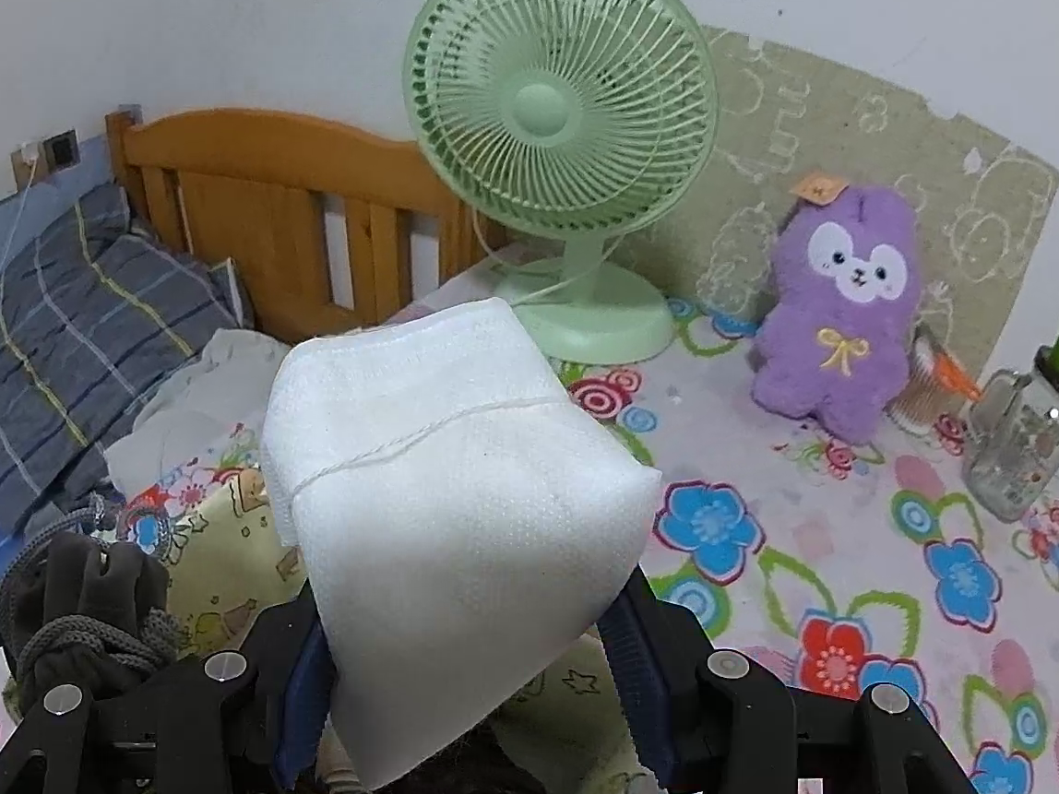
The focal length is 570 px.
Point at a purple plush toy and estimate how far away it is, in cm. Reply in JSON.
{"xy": [830, 344], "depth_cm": 38.2}
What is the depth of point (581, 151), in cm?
32.6
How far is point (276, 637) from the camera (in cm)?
8.5
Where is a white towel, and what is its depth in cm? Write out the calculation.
Position in the image: (467, 519)
Endpoints: (309, 574), (658, 474)
Size in the image = √((658 − 309)² + (574 − 474)²) = 363 px
True size ≈ 6.3 cm
Distance = focal length × true size / size in the image = 570 × 6.3 / 363 = 9.9 cm
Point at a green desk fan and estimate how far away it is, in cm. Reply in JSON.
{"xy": [559, 82], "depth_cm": 30.0}
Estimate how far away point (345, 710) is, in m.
0.092
